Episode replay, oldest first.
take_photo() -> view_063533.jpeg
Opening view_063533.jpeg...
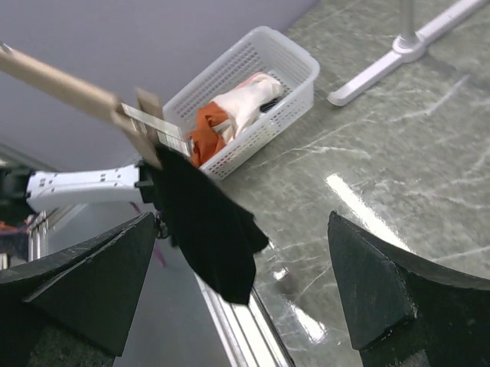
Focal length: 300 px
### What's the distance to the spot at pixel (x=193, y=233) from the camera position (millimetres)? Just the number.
251

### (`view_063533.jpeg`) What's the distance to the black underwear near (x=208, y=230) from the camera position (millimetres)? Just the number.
254

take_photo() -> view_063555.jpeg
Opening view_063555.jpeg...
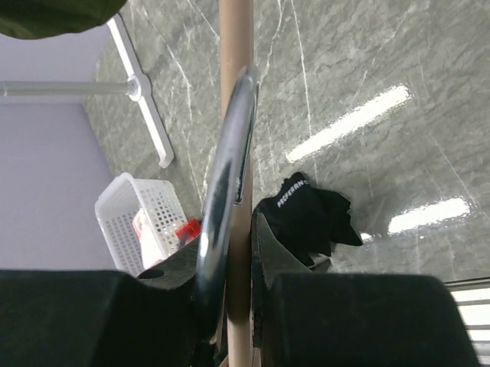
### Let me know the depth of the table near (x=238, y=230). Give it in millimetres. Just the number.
108

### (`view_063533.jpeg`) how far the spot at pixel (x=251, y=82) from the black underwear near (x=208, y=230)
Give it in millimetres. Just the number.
536

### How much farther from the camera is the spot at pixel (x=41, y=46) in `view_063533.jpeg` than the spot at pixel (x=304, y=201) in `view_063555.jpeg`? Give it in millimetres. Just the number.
203

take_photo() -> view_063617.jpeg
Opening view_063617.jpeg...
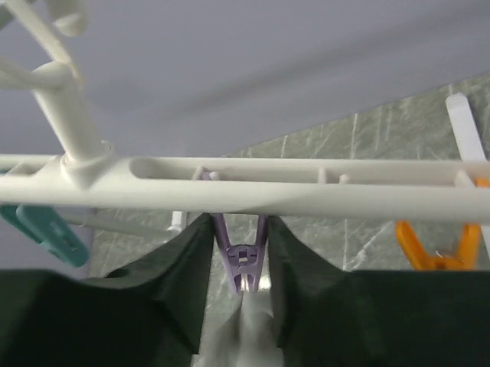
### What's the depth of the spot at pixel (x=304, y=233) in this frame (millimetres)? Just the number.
575

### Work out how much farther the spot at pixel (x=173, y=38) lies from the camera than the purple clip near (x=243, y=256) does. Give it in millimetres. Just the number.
279

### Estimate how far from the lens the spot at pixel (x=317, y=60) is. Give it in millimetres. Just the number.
468

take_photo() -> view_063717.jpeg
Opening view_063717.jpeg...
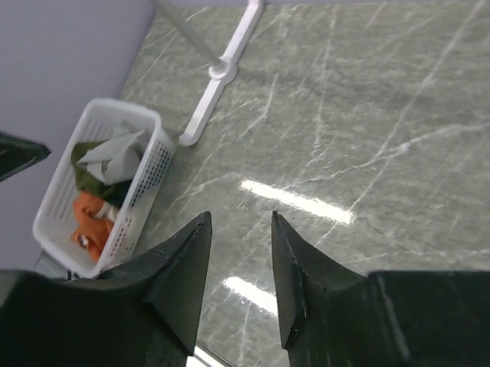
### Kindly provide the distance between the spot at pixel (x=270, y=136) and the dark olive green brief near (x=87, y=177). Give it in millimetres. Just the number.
385

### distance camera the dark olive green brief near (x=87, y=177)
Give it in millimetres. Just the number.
615

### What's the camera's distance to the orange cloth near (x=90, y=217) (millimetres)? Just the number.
596

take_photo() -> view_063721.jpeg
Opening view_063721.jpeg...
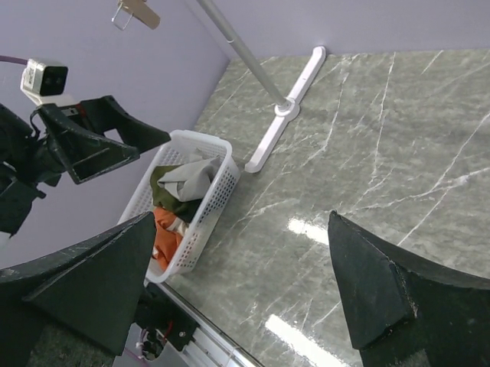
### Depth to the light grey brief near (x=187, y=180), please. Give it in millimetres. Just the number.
671

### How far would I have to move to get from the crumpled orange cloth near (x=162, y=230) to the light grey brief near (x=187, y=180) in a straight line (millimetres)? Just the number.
129

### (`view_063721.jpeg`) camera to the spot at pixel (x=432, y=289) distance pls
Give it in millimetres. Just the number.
62

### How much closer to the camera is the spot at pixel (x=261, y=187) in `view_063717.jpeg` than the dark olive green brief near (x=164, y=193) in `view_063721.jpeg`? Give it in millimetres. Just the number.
142

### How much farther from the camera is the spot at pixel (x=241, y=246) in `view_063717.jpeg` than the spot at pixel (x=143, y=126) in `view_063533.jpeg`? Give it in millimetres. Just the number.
369

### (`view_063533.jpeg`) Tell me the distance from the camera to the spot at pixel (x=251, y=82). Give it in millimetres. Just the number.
711

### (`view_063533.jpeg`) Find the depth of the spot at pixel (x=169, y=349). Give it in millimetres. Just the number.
564

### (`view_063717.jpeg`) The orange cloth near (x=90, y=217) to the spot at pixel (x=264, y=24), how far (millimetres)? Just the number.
555

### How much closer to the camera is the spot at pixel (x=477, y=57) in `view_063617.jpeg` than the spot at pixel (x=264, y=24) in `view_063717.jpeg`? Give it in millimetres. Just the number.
194

